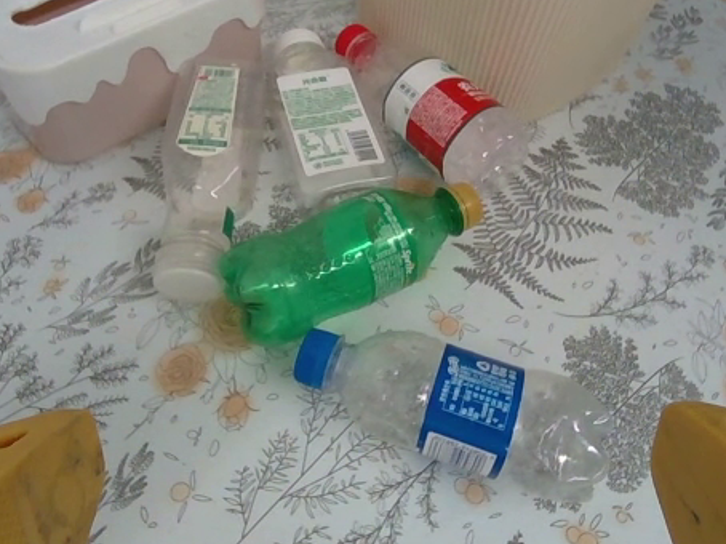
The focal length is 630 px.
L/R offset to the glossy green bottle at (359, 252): 0.7 centimeters to the left
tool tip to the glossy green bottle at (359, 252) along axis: 23.0 centimeters
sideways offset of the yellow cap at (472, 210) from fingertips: 6.1 centimeters to the right
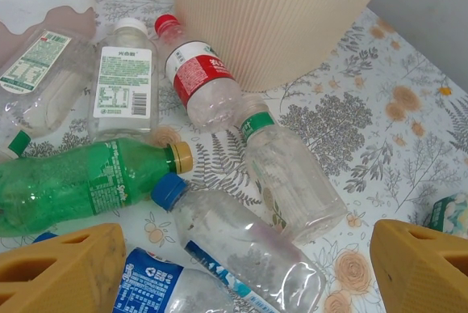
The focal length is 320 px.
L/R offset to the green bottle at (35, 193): 15.9 centimeters to the left
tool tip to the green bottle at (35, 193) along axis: 12.1 centimeters
